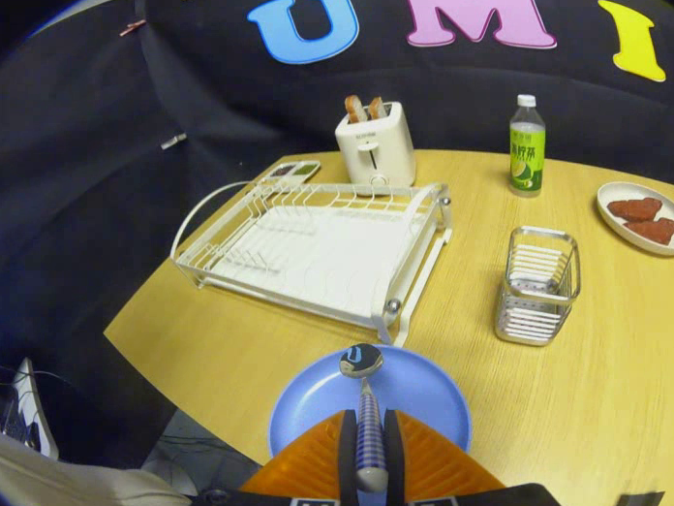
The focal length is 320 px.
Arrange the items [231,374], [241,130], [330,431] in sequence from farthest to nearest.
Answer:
[241,130] → [231,374] → [330,431]

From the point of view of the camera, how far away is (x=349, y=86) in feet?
2.47

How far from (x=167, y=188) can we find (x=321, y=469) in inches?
45.63

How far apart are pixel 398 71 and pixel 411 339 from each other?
72.2cm

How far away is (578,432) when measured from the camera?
0.18 metres

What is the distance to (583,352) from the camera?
0.24 metres

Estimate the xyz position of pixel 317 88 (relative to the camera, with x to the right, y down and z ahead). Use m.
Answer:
(-0.071, -0.540, 0.794)

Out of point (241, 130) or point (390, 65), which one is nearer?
point (390, 65)

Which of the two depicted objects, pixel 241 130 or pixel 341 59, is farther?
pixel 241 130

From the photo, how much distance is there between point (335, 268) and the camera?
0.47 metres

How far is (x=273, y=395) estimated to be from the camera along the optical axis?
327 millimetres

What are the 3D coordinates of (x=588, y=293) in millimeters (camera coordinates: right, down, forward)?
(307, 47, 298)

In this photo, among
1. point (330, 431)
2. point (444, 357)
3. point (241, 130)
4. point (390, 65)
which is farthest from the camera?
point (241, 130)

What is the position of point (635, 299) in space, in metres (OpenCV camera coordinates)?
(0.370, 0.051, 0.261)

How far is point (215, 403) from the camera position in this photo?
1.113ft

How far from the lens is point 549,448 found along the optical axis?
0.590 ft

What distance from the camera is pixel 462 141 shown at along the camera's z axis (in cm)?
73.7

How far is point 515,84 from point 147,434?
1899 mm

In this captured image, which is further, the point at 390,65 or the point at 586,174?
the point at 390,65

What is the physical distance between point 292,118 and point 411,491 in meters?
1.03

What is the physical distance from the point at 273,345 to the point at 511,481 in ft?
1.08

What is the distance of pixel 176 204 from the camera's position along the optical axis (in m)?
1.04

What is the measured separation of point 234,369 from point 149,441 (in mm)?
1227
